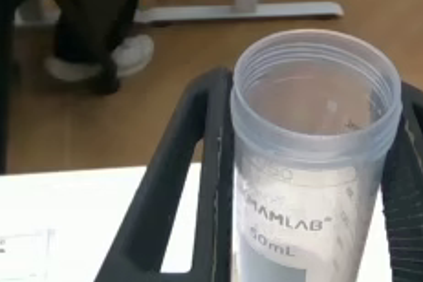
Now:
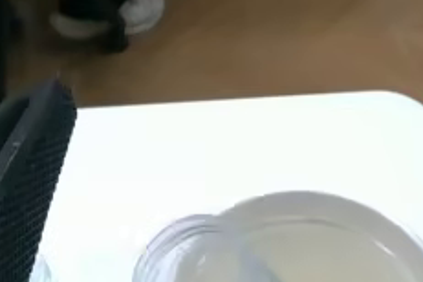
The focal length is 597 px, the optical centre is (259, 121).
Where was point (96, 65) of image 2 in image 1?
[88, 105]
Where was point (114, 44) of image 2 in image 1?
[106, 87]
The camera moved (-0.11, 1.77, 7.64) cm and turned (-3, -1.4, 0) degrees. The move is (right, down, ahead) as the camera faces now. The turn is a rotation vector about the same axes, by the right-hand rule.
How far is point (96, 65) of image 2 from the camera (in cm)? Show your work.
Same point in image 1: (88, 105)
Lens distortion: small
With the camera's turn undone = (88, 105) rotated by (3, 1.4, 0) degrees = (103, 74)
Shift in y = 74 - 65 = 9 px, too small to triangulate
Depth by eye ≈ 138.0 cm
